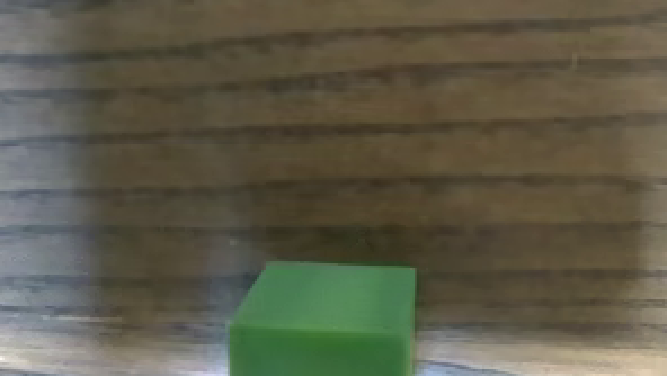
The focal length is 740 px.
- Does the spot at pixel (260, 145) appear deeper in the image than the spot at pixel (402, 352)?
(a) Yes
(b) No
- (a)
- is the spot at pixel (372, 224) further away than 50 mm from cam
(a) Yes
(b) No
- (a)
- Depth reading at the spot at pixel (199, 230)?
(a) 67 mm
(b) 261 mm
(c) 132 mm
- (c)
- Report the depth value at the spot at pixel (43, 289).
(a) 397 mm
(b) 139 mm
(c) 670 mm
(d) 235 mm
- (b)
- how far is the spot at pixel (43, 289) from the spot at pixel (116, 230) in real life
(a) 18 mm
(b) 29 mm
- (a)
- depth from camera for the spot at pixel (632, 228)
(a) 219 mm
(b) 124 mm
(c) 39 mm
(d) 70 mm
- (b)
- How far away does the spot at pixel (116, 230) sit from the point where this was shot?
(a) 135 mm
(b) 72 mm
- (a)
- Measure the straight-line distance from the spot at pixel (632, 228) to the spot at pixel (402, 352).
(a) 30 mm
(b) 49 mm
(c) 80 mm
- (b)
